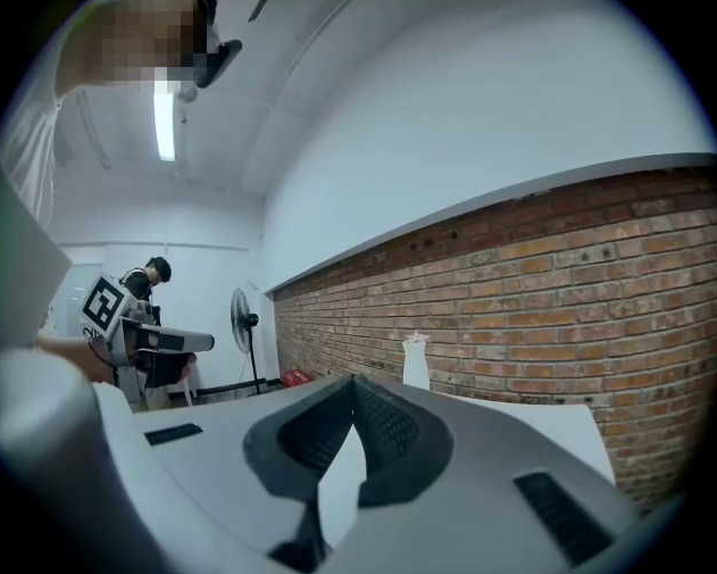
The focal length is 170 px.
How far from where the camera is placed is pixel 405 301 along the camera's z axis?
0.801 m

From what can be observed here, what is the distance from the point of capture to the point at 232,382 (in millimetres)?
1899

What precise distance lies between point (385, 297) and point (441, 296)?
0.298 m

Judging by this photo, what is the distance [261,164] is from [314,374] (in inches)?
107.72

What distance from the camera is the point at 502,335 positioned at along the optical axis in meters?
0.487

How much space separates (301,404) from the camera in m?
0.067

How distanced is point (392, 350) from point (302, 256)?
0.963 meters

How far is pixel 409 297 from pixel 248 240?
2.627 meters

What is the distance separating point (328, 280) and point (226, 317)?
183.2cm

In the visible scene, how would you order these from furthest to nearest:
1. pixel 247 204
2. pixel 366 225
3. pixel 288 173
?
pixel 247 204
pixel 288 173
pixel 366 225

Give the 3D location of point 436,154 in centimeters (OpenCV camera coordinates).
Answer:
(29.6, -50.3, 52.6)

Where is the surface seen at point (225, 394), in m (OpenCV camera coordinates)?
(-1.800, 1.457, 1.730)

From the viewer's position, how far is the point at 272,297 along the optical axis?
2416mm

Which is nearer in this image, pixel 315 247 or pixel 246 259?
pixel 315 247

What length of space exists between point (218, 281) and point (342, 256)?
2121 mm

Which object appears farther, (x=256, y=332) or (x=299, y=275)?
(x=256, y=332)

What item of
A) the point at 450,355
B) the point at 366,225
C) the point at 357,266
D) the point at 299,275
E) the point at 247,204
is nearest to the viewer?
the point at 450,355

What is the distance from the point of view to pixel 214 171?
1.775 metres

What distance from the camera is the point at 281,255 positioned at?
1.717 m

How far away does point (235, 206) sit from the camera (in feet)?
7.435

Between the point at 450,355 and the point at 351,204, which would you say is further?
the point at 351,204

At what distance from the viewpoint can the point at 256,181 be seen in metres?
2.220

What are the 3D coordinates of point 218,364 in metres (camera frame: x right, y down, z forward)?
(-1.913, 1.051, 1.833)
